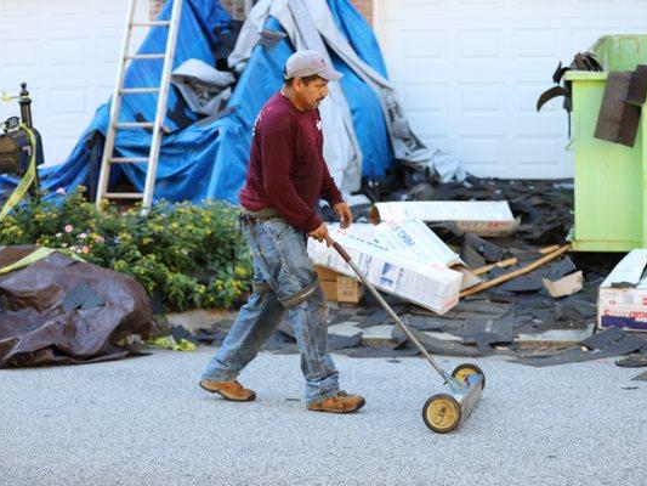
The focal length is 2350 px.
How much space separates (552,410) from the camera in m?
12.3

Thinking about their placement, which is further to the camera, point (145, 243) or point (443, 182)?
point (443, 182)

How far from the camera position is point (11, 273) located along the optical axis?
1619 cm

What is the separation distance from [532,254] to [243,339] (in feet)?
26.0

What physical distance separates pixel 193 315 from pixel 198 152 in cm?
612

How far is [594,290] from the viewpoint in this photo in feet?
60.6

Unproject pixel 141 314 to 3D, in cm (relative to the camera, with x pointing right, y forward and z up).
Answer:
(-122, 1576, -48)

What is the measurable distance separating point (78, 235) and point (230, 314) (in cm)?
132

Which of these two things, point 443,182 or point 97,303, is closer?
point 97,303

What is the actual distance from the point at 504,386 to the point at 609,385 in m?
0.60

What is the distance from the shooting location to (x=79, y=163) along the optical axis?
24.4 meters

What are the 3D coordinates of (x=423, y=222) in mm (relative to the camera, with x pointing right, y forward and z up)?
(835, 19726, 168)

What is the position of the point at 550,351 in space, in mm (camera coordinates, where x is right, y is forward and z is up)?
(1540, 15945, -737)

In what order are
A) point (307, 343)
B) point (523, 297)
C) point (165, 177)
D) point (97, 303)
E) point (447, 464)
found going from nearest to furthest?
point (447, 464), point (307, 343), point (97, 303), point (523, 297), point (165, 177)

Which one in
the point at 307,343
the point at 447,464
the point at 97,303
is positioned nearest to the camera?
the point at 447,464

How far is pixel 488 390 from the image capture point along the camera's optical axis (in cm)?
1335

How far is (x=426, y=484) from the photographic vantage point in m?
9.87

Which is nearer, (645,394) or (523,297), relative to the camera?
(645,394)

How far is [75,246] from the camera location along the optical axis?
17.7 m

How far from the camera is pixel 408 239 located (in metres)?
18.6

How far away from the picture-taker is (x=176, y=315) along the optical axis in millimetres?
17620

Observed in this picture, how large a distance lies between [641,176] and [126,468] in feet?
28.6

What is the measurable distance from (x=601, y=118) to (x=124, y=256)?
3828 millimetres
